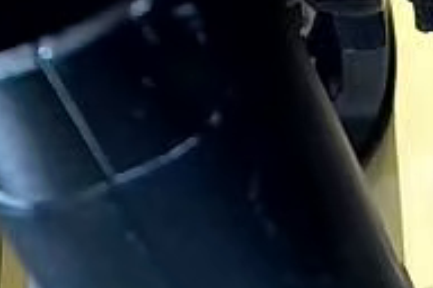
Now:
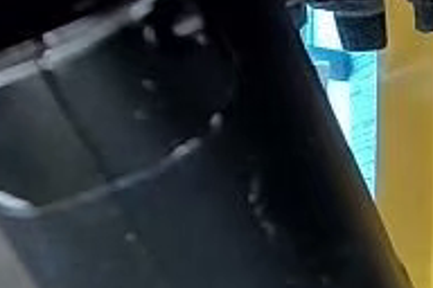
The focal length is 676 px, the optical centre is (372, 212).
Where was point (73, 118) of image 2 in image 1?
on the gripper
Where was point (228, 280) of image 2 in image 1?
on the gripper
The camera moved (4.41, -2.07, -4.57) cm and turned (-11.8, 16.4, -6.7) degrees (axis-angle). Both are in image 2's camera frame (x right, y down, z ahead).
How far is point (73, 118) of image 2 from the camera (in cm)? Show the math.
In image 1: it moves with the camera, so can't triangulate
Depth ≈ 5.7 cm
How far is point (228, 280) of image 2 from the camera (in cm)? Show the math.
In image 1: it moves with the camera, so can't triangulate
Depth ≈ 6.7 cm
